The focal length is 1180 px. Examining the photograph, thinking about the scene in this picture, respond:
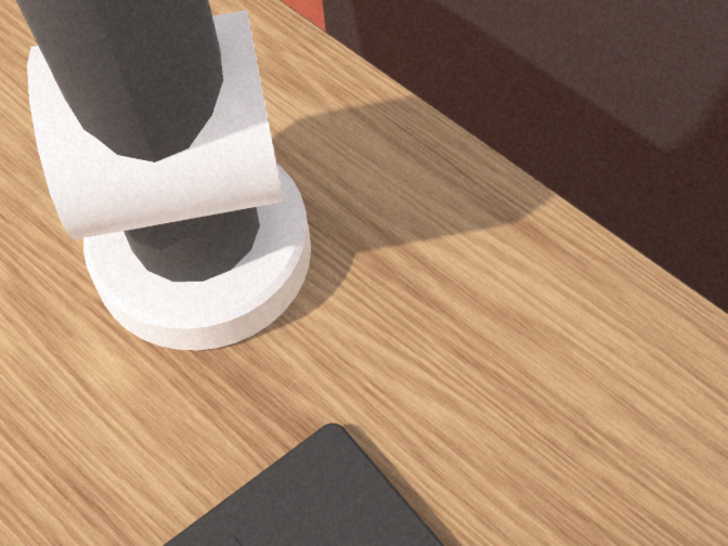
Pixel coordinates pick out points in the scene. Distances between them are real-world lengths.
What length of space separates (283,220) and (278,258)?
26 millimetres

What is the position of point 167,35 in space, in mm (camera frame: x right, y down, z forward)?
(-81, -98, 490)

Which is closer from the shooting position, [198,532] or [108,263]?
[198,532]

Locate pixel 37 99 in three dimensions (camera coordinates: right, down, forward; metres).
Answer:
(-0.155, -0.082, 0.562)

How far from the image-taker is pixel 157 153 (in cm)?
56.3

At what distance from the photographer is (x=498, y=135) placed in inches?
48.09

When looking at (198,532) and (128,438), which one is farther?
(128,438)

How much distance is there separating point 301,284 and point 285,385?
0.064 metres

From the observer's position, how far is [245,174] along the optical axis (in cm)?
58.2

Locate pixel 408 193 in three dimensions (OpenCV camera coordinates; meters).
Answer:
(0.028, -0.050, 0.742)

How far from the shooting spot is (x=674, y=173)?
3.433ft

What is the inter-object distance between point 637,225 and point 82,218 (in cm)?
69.4

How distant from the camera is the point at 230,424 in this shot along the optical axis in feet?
2.195

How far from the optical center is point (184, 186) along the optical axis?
580 mm

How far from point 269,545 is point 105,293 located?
0.571ft

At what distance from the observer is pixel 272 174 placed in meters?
0.585

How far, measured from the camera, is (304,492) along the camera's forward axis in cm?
63.4

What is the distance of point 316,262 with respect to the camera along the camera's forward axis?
720 millimetres

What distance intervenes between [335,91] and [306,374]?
208 mm

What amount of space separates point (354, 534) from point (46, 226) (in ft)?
0.930
